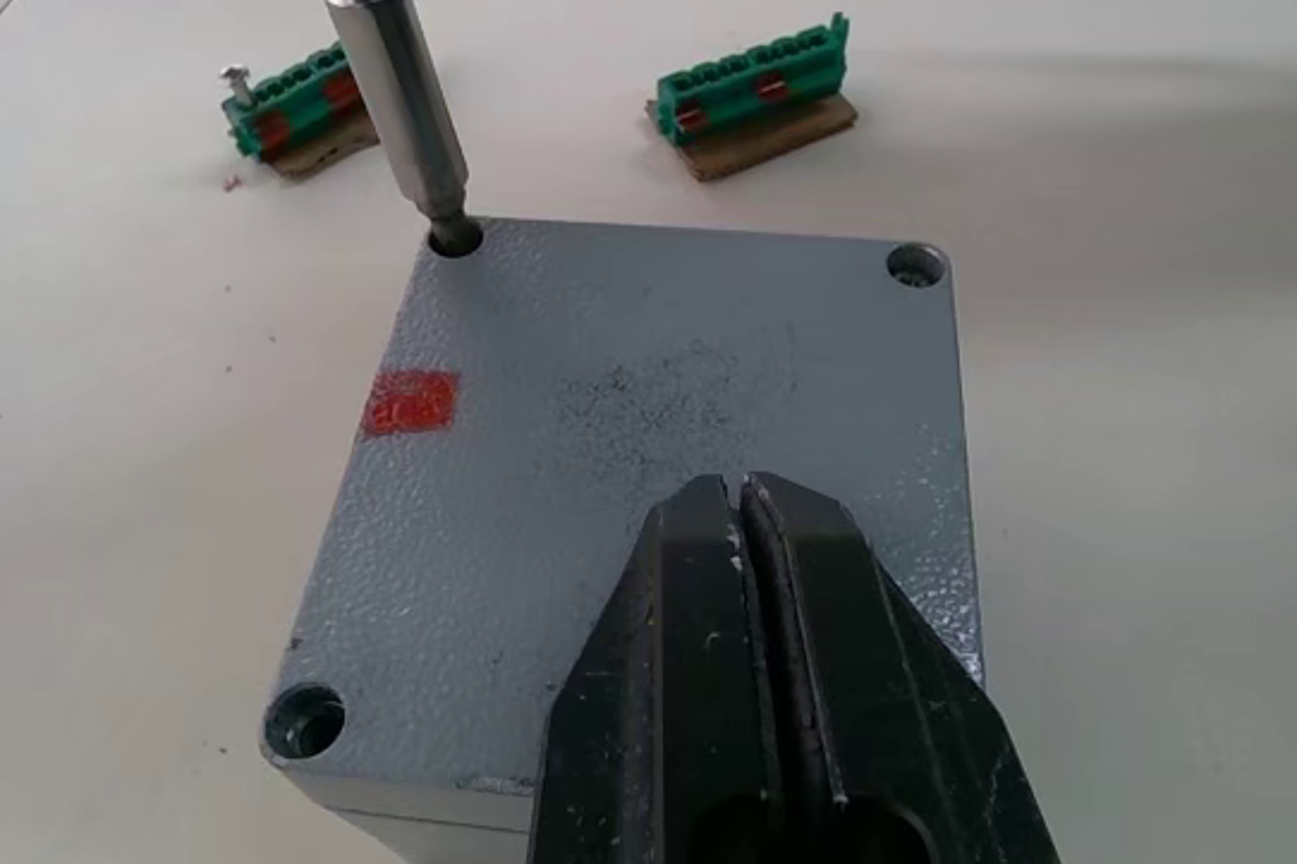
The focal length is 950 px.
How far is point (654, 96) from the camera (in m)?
0.211
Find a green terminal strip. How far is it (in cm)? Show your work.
Location: (800, 68)
Endpoints: (657, 118), (844, 50)
Apparent size = √((844 − 657)² + (118 − 50)²) = 199 px
Real size ≈ 4.2 cm
Depth = focal length × real size / apparent size = 950 × 4.2 / 199 = 20.1 cm
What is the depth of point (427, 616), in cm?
8.9
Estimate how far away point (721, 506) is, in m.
0.093
